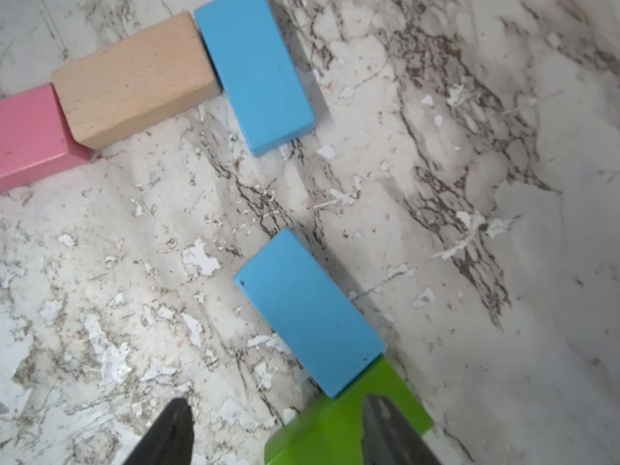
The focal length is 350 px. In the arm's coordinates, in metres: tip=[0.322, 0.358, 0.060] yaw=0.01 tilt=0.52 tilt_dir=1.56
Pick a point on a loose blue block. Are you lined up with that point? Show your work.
Loose blue block: pixel (308, 311)
Going straight down, the gripper lands at: (270, 359)
Error right in the image ~ 0.015 m
Error up in the image ~ 0.021 m
Image right, in the arm's axes = (cos(yaw), sin(yaw)) = (cos(0.01), sin(0.01)) = (1.000, 0.010)
Image up, in the arm's axes = (-sin(yaw), cos(yaw)) = (-0.010, 1.000)
Move = error right * image right + error up * image up = 0.015 * (1.000, 0.010) + 0.021 * (-0.010, 1.000) = (0.015, 0.021) m
New position = tip + move = (0.322, 0.358) + (0.015, 0.021) = (0.337, 0.379) m
Length of the move = sqrt(0.015**2 + 0.021**2) = 0.026 m
Lined up (within 0.02 m)? 0.026 >= 0.02, so no
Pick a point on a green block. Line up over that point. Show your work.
Green block: pixel (323, 457)
Going straight down, the gripper lands at: (270, 359)
Error right in the image ~ 0.021 m
Error up in the image ~ -0.030 m
Image right, in the arm's axes = (cos(yaw), sin(yaw)) = (cos(0.01), sin(0.01)) = (1.000, 0.010)
Image up, in the arm's axes = (-sin(yaw), cos(yaw)) = (-0.010, 1.000)
Move = error right * image right + error up * image up = 0.021 * (1.000, 0.010) + (-0.030) * (-0.010, 1.000) = (0.021, -0.030) m
New position = tip + move = (0.322, 0.358) + (0.021, -0.030) = (0.343, 0.328) m
Length of the move = sqrt(0.021**2 + (-0.030)**2) = 0.037 m
Lined up to begin with (within 0.02 m)? 0.037 >= 0.02, so no
